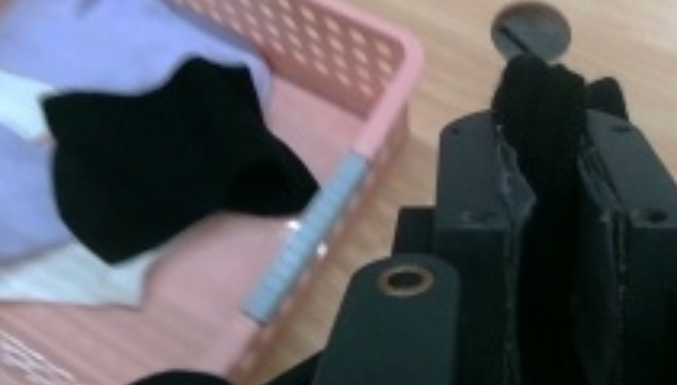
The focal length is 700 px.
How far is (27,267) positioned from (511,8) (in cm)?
30.5

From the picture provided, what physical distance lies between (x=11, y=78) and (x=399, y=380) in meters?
0.444

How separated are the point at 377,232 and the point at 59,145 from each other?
17.4 centimetres

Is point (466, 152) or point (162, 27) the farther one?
point (162, 27)

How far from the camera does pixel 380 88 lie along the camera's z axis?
0.374 meters

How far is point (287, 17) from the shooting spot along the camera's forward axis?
1.220 feet

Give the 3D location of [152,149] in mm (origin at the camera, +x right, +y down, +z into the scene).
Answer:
(-95, -24, 391)

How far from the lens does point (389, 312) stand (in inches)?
2.64

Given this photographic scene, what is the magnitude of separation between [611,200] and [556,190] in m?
0.013

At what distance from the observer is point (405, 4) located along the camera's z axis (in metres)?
0.433

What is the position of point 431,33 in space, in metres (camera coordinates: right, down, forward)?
(0.057, -0.098, 0.422)

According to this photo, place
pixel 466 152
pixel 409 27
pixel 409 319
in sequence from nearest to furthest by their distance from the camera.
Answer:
pixel 409 319, pixel 466 152, pixel 409 27

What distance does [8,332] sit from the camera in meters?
0.390

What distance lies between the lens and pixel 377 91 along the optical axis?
38.0 cm

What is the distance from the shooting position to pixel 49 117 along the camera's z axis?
0.407m

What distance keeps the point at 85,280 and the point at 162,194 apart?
0.190 ft

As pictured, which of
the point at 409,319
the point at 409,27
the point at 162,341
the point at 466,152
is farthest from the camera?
the point at 409,27

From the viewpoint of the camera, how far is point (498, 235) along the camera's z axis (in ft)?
0.245

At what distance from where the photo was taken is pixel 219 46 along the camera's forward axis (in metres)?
0.428

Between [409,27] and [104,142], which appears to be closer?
[104,142]

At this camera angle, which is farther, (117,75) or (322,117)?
(117,75)

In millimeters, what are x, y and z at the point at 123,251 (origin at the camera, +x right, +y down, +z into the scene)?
(-106, 29, 385)
